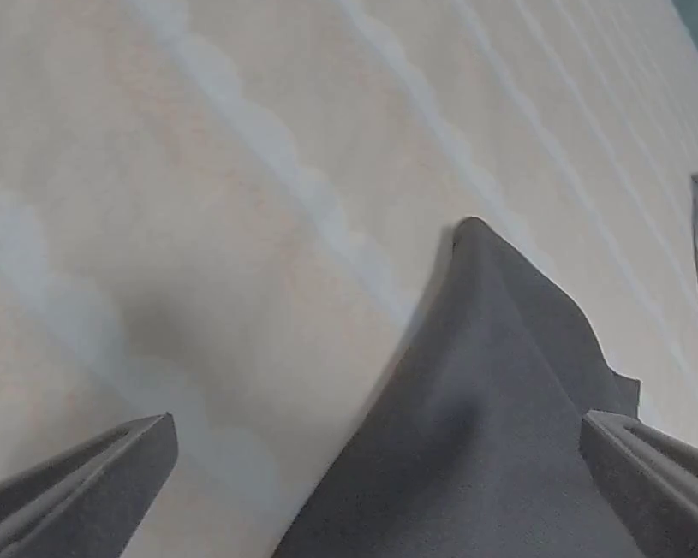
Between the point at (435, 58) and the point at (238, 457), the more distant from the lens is the point at (435, 58).
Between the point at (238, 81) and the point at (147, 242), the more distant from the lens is the point at (238, 81).
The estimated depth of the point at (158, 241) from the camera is 4.6 inches.
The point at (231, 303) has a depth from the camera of 5.0 inches.
